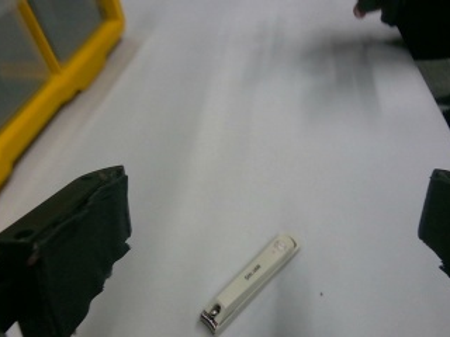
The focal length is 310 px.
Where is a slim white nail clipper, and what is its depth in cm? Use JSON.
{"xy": [228, 304], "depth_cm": 15.4}
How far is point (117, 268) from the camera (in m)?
0.181
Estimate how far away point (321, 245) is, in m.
0.193
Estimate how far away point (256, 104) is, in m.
0.292
